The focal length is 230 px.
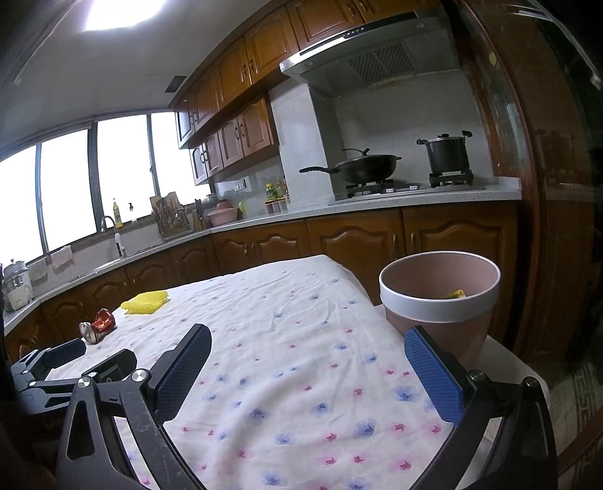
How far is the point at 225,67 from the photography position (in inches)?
47.60

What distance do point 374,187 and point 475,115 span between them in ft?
2.50

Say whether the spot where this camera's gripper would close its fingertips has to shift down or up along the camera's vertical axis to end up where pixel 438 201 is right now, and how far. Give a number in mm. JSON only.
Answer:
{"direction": "up", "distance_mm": 231}

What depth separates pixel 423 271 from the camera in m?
0.41

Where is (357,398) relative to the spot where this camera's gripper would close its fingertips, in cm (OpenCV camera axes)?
(4.2, 8.0, 3.6)

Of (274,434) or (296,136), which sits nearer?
(274,434)

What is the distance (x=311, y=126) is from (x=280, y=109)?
296 millimetres

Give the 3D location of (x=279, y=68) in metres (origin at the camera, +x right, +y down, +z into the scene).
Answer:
(-0.160, -1.125, 1.021)

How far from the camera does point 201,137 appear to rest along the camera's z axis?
5.825ft

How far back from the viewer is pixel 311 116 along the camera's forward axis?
3.858 ft

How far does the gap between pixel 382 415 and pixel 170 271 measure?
1566 millimetres

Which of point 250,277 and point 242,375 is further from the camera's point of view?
point 250,277

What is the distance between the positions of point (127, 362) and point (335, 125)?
1.53 m

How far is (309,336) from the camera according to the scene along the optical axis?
0.911ft

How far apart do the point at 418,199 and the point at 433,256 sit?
40.4 cm

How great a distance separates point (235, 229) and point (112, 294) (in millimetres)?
926

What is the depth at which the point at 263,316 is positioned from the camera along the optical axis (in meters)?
0.36

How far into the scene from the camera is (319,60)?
2.762ft

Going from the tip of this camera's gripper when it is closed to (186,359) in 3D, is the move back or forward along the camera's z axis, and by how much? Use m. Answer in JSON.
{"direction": "back", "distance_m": 0.053}

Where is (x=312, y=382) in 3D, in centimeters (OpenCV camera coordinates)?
(0.6, 11.6, 19.7)

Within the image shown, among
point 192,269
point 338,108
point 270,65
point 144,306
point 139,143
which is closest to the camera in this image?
point 144,306

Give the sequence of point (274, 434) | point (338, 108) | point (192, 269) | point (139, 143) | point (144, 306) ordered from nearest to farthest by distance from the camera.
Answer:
point (274, 434) → point (144, 306) → point (338, 108) → point (192, 269) → point (139, 143)

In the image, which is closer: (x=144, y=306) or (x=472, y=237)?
(x=144, y=306)

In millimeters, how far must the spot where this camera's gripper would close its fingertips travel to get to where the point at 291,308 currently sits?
241

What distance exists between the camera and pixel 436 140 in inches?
31.12

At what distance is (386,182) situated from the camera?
42.45 inches

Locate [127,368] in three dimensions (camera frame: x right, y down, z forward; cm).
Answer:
(-13.0, 8.0, 11.8)
